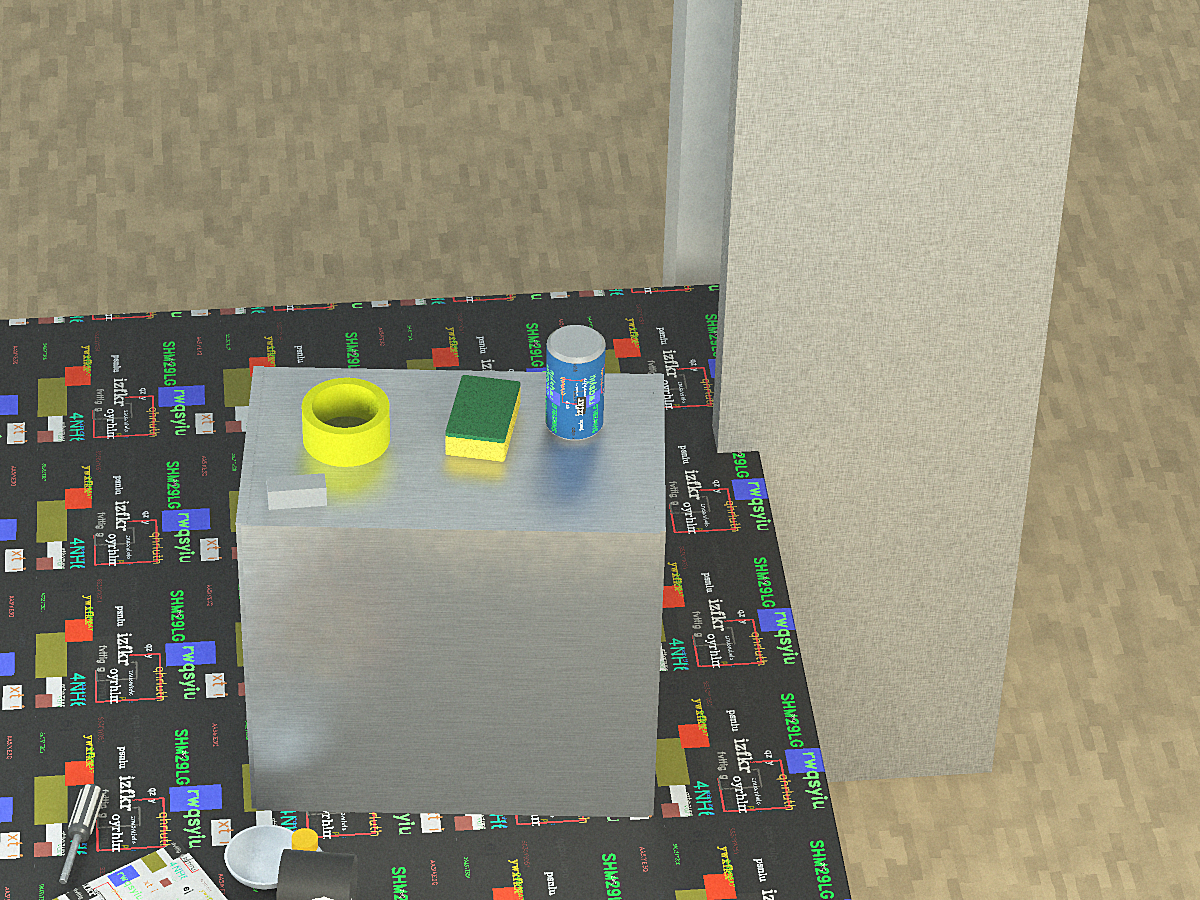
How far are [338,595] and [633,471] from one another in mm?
359

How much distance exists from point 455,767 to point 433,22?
2654 millimetres

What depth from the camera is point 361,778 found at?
4.487 m

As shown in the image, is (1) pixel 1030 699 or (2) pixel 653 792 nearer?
(2) pixel 653 792

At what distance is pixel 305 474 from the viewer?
168.93 inches

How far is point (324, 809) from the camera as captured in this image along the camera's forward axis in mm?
4522

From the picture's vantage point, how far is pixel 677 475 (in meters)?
4.989

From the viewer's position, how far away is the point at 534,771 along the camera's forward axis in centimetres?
447.8

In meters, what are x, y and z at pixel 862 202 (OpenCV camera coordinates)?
(0.327, -0.309, 4.775)

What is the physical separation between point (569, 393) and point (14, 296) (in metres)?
2.177

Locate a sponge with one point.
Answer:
(482, 418)

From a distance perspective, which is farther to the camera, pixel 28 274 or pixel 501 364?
pixel 28 274

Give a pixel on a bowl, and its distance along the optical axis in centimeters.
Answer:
[257, 855], 446.4 centimeters

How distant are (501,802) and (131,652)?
53.2cm

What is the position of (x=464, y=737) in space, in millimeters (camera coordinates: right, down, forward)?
(-157, 333, 4441)

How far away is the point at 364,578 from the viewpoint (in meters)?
4.276

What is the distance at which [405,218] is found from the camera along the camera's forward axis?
6.435m

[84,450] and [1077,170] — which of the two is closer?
[84,450]

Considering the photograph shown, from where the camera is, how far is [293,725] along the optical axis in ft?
14.533
